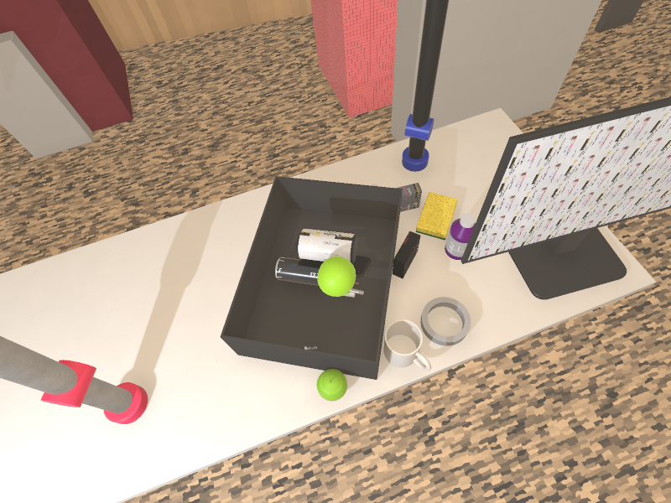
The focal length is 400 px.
> How far does the mug at (404, 343) lie from the point of view of this shot? Use inches. Use a full sentence.
Seen from the camera, the mug at (404, 343) lies at a depth of 33.2 in.
> How far does the surface at (88, 402) lie from the point of view of this shot? Use inches. Use a full sentence.
Seen from the camera, the surface at (88, 402) lies at a depth of 27.3 in.
> How far does the sponge at (436, 215) lie from the point of view of this shot? Use inches. Use a full sentence.
Seen from the camera, the sponge at (436, 215) lies at a depth of 38.4 in.
> How far does the surface at (591, 259) lie from the point of view of this shot? Use inches. Use a full sentence.
Seen from the camera, the surface at (591, 259) lies at a depth of 35.4 in.
> How far does the surface at (448, 445) lie from the point of view of this shot? Use inches. Use a full sentence.
Seen from the camera, the surface at (448, 445) lies at a depth of 51.3 in.
> How far does the can at (326, 245) lie from the point of view of this shot? Use inches. Use a full sentence.
Seen from the camera, the can at (326, 245) lies at a depth of 32.9 in.
> Can you tell how far the surface at (345, 392) is from the camera? Use inches. Use a full sentence.
Seen from the camera, the surface at (345, 392) lies at a depth of 30.6 in.
